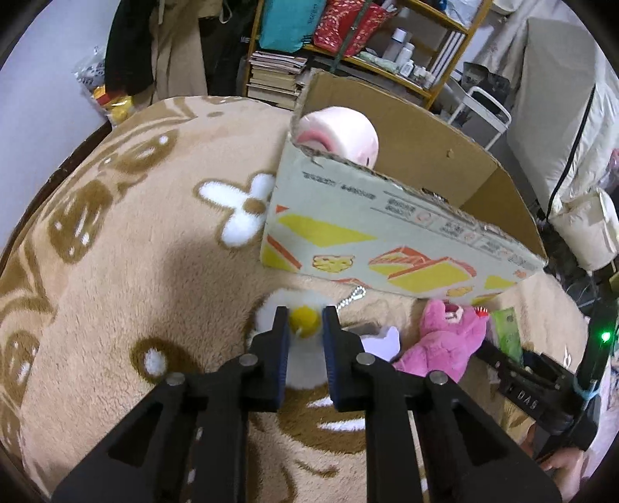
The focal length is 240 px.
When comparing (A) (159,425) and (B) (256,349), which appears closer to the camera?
(A) (159,425)

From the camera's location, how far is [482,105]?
0.475 m

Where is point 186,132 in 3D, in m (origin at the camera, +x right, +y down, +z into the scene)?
(-0.145, -0.145, 0.237)

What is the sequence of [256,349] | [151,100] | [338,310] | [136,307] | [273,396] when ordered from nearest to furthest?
[273,396] < [256,349] < [136,307] < [338,310] < [151,100]

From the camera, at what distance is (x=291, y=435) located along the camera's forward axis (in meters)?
0.131

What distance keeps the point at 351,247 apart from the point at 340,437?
5.58 inches

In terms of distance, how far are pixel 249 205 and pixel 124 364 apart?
0.168 meters

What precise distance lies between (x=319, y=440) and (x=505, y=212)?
0.947ft

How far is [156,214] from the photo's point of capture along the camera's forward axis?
0.585 ft

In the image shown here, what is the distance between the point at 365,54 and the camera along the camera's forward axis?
612 mm

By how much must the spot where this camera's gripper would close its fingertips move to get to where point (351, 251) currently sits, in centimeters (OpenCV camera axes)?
(2.9, -3.6, 1.9)

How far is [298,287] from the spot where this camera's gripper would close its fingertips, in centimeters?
5.3

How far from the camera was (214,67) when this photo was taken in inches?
27.18

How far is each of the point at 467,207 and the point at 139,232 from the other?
1.214 ft

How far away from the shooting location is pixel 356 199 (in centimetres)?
10.9

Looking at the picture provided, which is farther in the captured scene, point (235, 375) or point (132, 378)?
point (132, 378)

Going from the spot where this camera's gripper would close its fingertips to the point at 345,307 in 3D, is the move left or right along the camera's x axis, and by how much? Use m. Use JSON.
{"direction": "right", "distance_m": 0.032}

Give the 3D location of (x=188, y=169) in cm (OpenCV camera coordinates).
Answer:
(-11.8, -8.4, 21.0)

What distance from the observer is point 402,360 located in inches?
5.78

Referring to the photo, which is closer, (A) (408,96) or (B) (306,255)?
(B) (306,255)

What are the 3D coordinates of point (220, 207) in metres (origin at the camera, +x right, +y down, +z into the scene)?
(-0.075, -0.039, 0.198)

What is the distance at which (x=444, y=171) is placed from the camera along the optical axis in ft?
0.771

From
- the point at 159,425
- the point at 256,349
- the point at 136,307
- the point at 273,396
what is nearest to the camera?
the point at 159,425

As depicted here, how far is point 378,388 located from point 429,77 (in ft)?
3.265

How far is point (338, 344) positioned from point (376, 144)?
0.491 feet

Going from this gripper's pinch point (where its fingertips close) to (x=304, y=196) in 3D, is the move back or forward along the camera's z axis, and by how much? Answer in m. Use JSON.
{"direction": "back", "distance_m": 0.018}

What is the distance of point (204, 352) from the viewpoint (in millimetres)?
139
